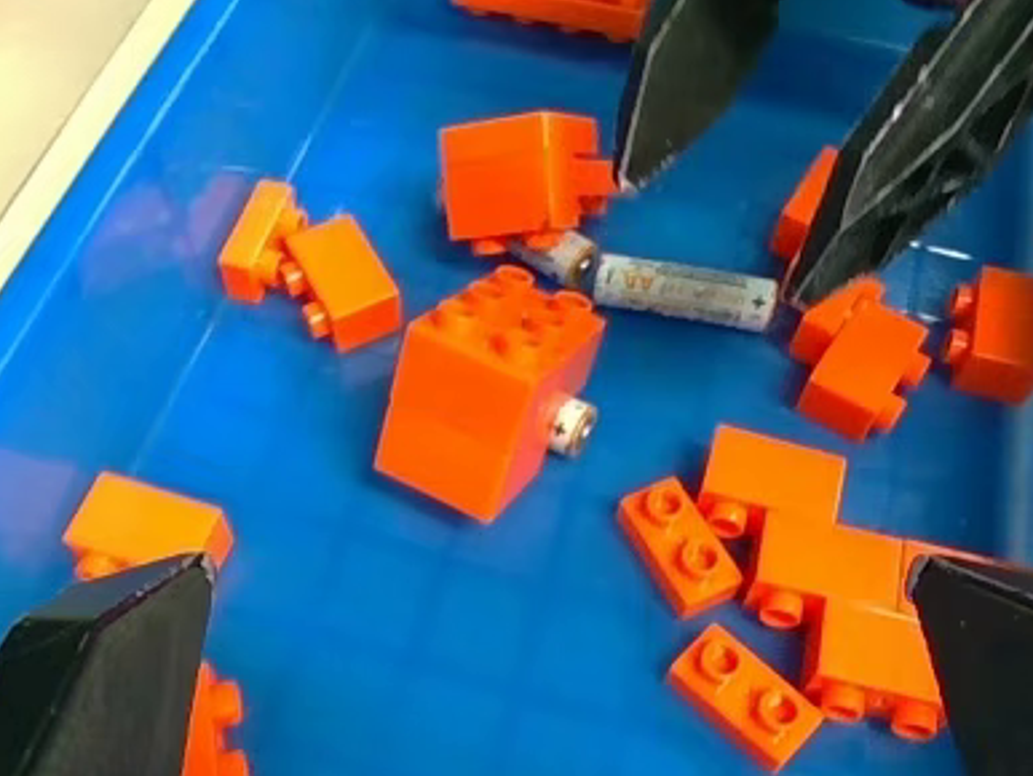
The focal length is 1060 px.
Q: Tell me if the large orange brick at [485, 383] is wider than 1.8 centimetres. Write 1 for yes and 0 for no.
A: 1
Q: Could you tell me how long the large orange brick at [485, 383] is in the real world? Round it. Say it as you would aloud.
A: five centimetres
